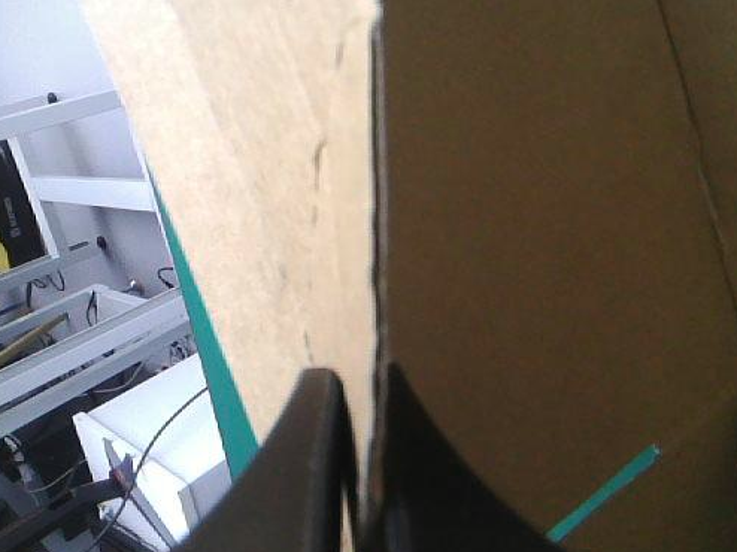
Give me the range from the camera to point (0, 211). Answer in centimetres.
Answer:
It's roughly 272.5 cm from the lens.
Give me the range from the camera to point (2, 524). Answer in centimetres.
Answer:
It's roughly 158.4 cm from the lens.
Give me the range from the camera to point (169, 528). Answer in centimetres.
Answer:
It's roughly 146.3 cm from the lens.
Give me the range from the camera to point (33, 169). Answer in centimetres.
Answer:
It's roughly 260.5 cm from the lens.
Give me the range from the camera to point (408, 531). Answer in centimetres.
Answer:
It's roughly 7.3 cm from the lens.
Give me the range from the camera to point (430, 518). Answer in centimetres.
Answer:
It's roughly 7.6 cm from the lens.
